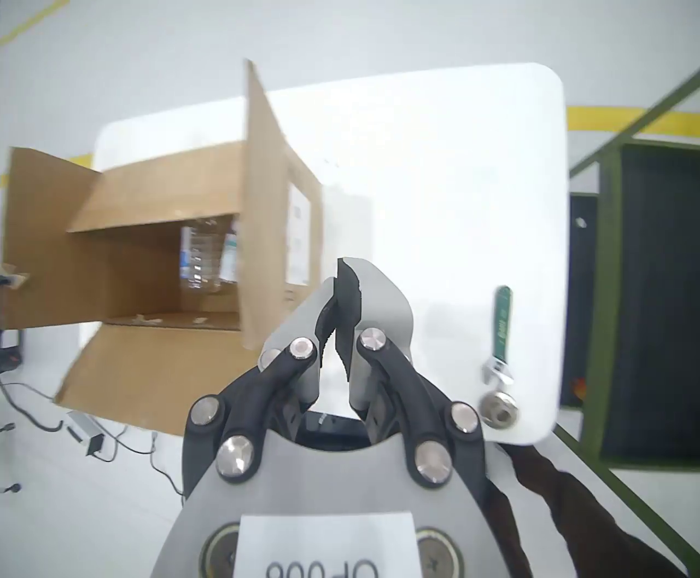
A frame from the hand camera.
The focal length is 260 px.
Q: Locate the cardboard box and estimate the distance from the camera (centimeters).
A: (x=164, y=187), 32.4 centimeters
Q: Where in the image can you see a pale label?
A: (x=297, y=240)
